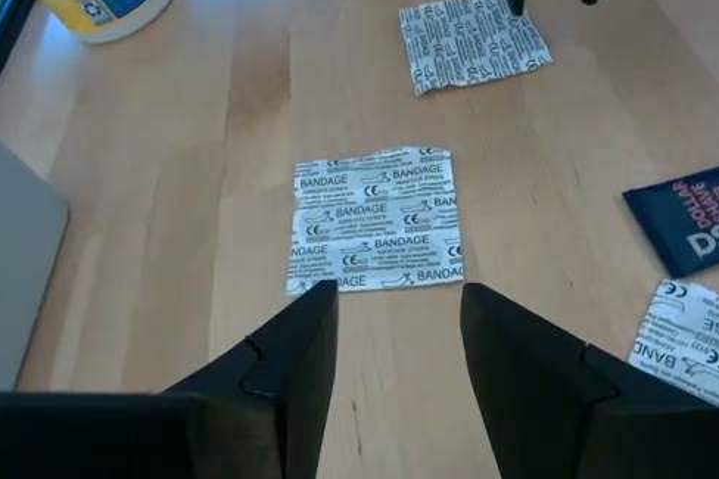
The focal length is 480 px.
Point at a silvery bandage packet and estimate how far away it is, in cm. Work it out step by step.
Position in the image: (476, 44)
Edges: (408, 55), (532, 22)
Size in the image = sqrt((532 - 408)^2 + (55 - 22)^2) = 128 px
True size: about 8.0 cm
Distance = focal length * true size / size in the image = 480 * 8.0 / 128 = 30.0 cm
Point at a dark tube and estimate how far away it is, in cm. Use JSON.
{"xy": [709, 214], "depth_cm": 20.3}
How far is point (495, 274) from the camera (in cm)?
22.3
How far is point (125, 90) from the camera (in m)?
0.38
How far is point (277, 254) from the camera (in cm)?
26.0
